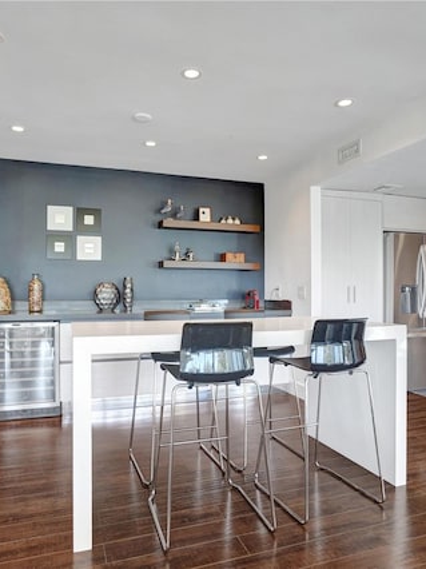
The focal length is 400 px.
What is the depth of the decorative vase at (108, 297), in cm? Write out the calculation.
Edge pixels: (106, 281), (106, 312)
Real span ≈ 35.2 cm
Span in the image = 312 − 281 = 31 px
Depth = focal length × real span ÷ span in the image = 400 × 35.2 ÷ 31 = 454.2 cm
